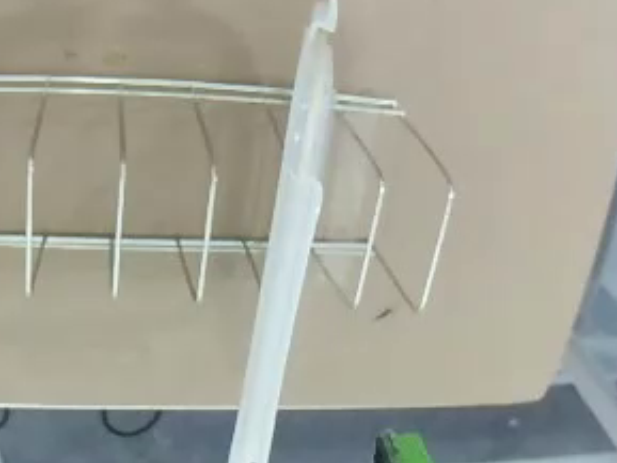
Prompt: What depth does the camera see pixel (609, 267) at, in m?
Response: I'd estimate 1.601 m.

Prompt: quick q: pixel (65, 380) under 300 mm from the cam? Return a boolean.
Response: False

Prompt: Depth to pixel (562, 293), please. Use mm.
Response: 511 mm from the camera.

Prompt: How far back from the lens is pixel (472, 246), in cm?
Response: Looks like 47.8 cm.

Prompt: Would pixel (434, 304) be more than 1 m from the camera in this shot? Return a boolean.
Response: False

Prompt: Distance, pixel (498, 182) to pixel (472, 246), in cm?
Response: The distance is about 4.4 cm.

